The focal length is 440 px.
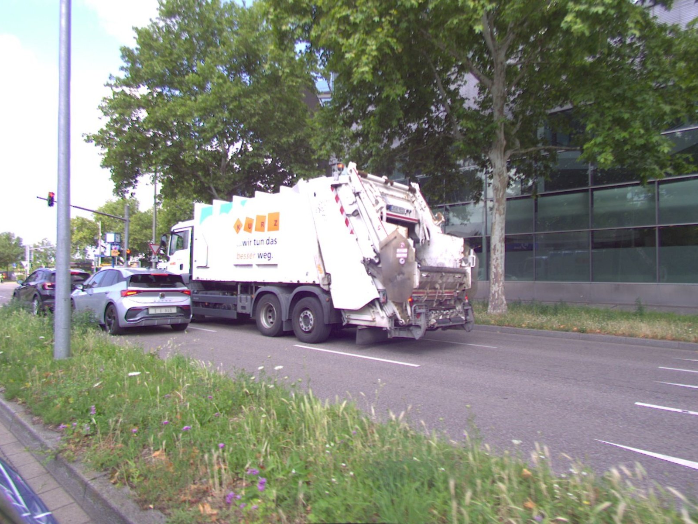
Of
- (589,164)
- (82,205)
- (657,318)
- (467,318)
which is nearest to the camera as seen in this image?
(467,318)

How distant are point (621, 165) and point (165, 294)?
24683 mm

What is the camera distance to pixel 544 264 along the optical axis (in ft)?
26.9

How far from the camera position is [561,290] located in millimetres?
7958

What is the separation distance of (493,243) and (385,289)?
2.68 m

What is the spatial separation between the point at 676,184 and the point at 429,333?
16.7m

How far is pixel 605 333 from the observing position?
10681 mm

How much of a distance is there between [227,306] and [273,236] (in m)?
1.98

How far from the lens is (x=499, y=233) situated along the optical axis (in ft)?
21.5

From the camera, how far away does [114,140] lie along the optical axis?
466 cm

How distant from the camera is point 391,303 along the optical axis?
8315 millimetres

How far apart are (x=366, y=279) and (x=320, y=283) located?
1.17 metres

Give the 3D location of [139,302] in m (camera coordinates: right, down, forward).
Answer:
(-4.26, 0.80, 8.89)

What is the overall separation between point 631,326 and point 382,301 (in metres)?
7.56

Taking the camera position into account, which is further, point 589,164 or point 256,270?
point 589,164

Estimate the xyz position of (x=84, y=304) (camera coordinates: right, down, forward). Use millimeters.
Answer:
(-7556, 1185, 12500)

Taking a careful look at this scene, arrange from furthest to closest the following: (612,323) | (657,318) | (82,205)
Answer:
(82,205), (657,318), (612,323)

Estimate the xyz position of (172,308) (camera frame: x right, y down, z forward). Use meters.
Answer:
(-3.37, 0.86, 8.33)

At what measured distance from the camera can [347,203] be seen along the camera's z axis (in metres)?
8.57

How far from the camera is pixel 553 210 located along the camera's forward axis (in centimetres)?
1292

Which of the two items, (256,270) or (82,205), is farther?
(82,205)

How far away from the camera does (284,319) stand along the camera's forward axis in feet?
33.7

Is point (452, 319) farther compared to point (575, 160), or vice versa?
point (575, 160)
